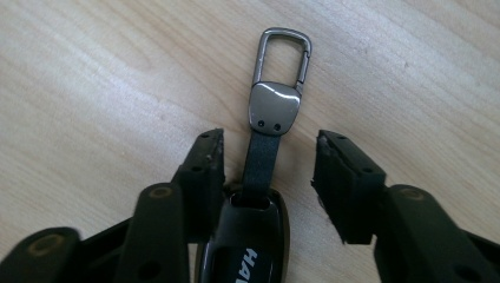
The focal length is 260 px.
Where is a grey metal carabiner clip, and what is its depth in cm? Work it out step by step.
Location: (275, 97)
Edge pixels: (268, 133), (289, 29)
Size in the image = sqrt((289 - 268)^2 + (133 - 29)^2) = 106 px
Physical size: about 4.3 cm
Depth = focal length * physical size / size in the image = 260 * 4.3 / 106 = 10.5 cm
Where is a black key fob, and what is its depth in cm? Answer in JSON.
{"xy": [243, 255], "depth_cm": 8.8}
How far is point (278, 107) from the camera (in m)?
0.104
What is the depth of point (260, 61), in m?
0.105
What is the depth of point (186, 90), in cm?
11.1
